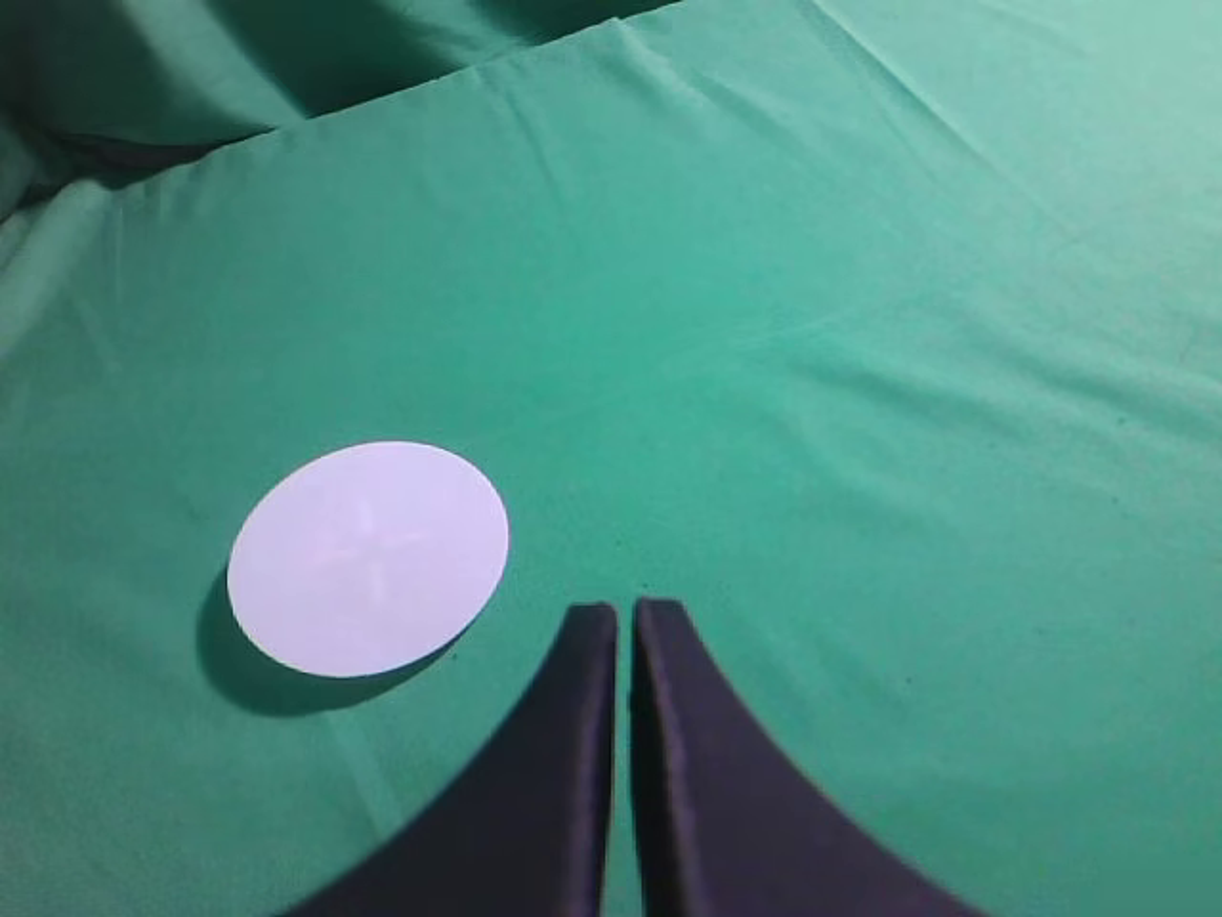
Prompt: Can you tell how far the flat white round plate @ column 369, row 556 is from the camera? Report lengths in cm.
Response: 41

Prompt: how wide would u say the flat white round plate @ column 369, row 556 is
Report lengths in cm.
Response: 12

